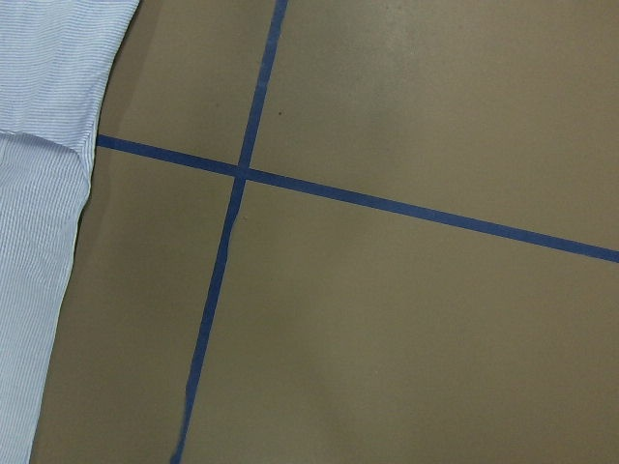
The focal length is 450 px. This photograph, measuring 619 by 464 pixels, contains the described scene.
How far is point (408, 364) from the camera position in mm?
388

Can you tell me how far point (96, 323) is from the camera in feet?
1.262

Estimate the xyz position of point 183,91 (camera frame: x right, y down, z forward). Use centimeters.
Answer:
(-11.0, -12.0, 38.5)

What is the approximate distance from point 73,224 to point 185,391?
0.171 metres

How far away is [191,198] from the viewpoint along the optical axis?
0.385m

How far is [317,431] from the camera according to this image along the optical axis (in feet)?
1.271

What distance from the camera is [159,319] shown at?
385mm

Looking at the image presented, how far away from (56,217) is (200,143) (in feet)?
0.453

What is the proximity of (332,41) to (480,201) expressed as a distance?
0.620 feet

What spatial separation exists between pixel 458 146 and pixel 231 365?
0.273m

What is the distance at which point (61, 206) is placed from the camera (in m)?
0.381

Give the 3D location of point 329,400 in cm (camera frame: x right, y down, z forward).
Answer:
(1.6, 14.7, 38.7)

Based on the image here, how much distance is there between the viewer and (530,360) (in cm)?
38.9

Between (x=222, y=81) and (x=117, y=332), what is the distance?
9.22 inches

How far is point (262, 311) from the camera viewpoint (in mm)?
386

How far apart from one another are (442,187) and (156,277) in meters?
0.259

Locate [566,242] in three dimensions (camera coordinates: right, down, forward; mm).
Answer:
(222, 10, 389)

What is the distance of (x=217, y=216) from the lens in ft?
1.265
